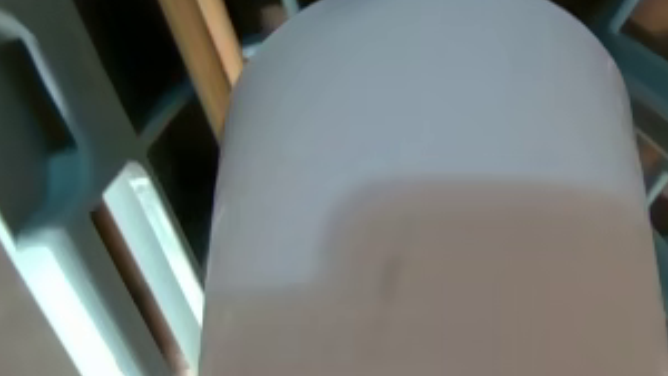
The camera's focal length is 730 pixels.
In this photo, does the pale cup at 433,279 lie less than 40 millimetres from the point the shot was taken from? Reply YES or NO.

NO

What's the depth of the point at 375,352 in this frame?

around 70 millimetres

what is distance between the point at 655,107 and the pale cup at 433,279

around 82 millimetres

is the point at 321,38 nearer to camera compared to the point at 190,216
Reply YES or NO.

YES

